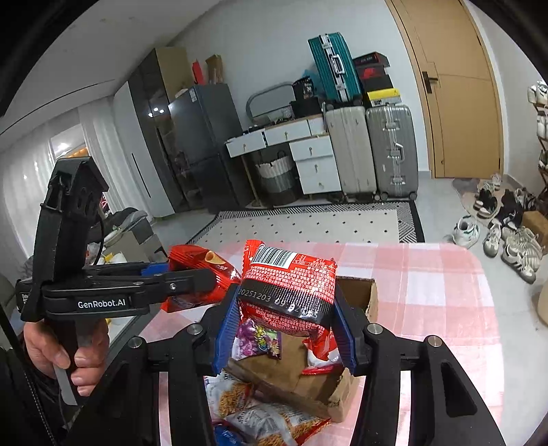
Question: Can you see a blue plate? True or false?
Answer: False

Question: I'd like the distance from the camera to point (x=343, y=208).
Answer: The depth is 1.94 metres.

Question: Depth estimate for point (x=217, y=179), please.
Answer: That's 2.40 metres.

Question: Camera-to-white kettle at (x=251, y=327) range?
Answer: I don't see a white kettle.

